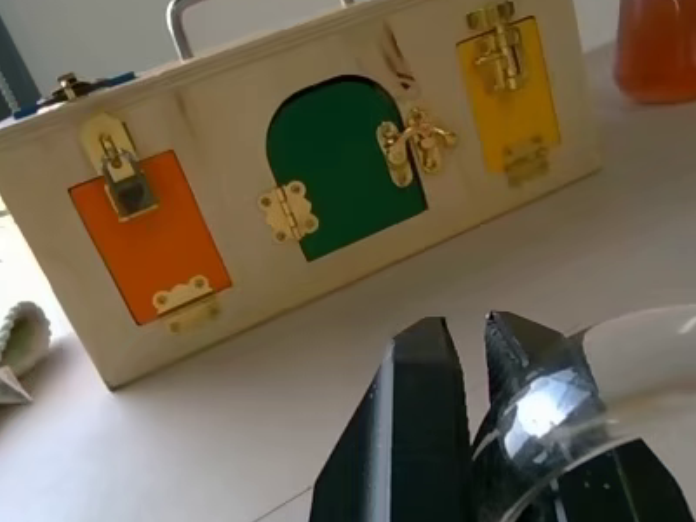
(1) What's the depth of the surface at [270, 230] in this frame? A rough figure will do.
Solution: 33 cm
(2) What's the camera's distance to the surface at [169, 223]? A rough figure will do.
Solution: 32 cm
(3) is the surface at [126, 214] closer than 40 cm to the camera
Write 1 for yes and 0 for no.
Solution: 1
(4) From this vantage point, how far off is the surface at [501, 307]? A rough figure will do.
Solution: 28 cm
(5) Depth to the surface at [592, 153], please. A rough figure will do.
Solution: 38 cm
